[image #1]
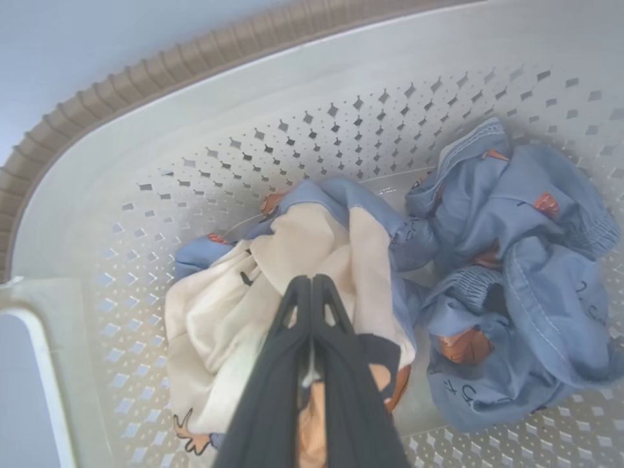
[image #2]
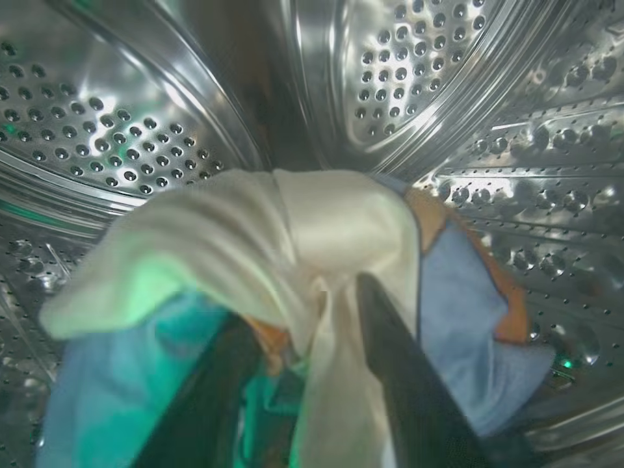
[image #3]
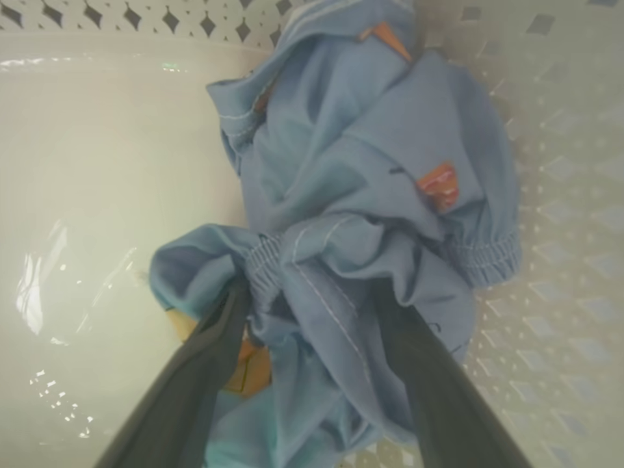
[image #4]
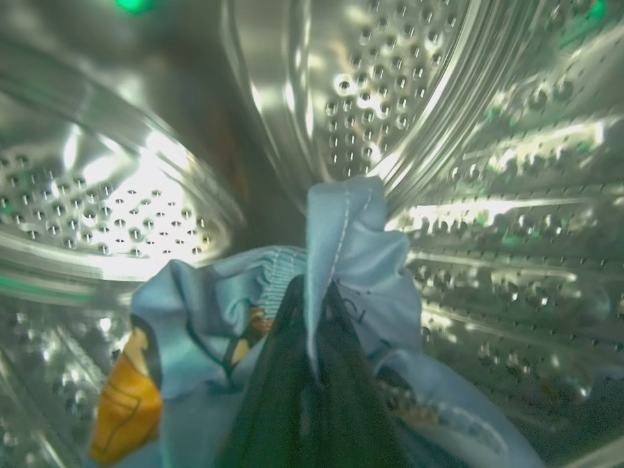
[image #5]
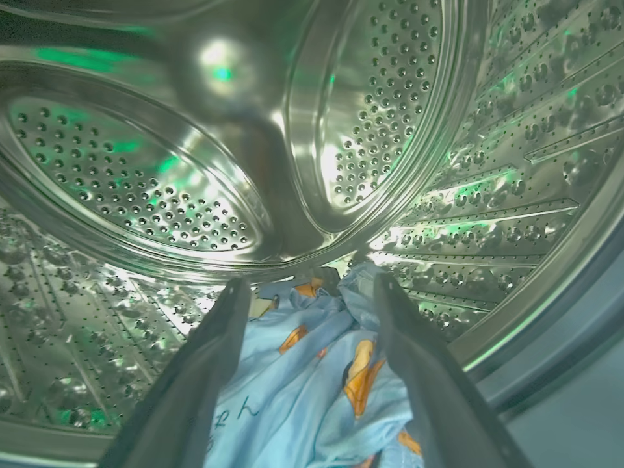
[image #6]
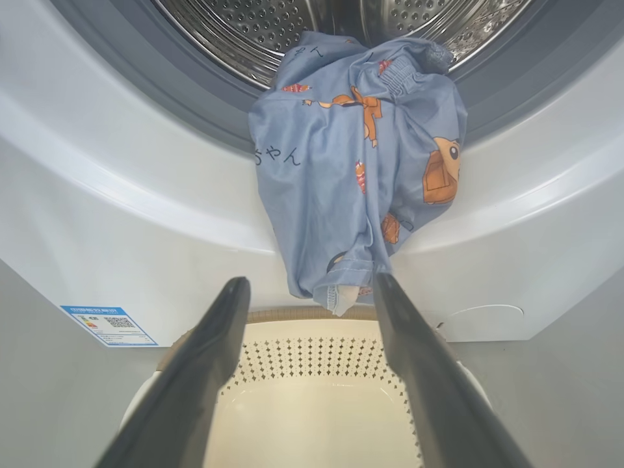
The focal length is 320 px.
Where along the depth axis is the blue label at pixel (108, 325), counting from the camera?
0.398 m.

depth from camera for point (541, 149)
0.216 m.

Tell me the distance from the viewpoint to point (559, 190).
0.228 m.

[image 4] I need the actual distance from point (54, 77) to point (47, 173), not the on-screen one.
0.085 m.

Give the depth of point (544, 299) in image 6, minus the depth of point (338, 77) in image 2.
0.096 m.

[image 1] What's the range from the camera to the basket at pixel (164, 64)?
0.118 m.

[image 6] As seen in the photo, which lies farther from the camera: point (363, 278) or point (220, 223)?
Point (220, 223).

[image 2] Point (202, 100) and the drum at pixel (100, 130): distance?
0.088 m.

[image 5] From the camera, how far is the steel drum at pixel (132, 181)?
0.371 m.

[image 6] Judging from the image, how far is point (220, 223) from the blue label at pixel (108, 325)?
0.247 m.

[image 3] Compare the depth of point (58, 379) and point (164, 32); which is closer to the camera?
Point (164, 32).

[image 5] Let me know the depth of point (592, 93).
0.214 m.

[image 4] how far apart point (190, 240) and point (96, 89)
0.149 m.

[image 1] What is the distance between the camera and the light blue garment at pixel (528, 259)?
0.142 m.

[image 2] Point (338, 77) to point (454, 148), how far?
0.120 m.

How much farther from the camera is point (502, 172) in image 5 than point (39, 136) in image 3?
0.175 m.

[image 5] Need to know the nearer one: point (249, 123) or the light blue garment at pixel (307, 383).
The light blue garment at pixel (307, 383).

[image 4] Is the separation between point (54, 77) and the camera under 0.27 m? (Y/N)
Y.

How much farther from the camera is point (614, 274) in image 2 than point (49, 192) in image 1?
0.037 m.

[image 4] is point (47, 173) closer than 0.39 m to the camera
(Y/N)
Y.

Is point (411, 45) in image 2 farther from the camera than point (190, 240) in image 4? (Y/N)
N.

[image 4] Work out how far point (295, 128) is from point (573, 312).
0.221 m.

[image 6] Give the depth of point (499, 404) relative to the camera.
0.396 m.

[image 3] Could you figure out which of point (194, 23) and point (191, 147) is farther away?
Point (191, 147).

